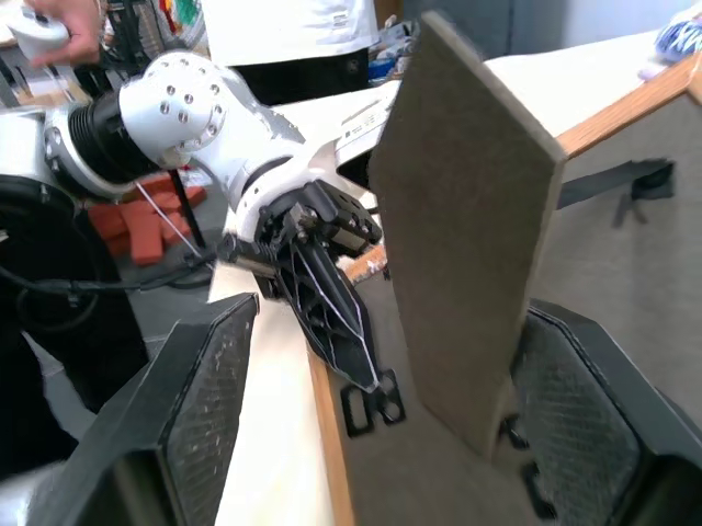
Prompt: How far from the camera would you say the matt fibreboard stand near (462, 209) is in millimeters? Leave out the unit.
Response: 79

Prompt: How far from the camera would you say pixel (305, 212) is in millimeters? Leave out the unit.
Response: 199

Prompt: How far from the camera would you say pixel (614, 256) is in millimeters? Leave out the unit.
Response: 135

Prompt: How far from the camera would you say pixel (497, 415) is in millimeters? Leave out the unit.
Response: 112

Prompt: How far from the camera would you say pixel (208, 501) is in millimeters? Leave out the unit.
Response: 70

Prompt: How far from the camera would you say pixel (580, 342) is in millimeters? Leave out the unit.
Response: 71

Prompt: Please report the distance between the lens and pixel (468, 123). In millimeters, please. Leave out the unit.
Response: 69

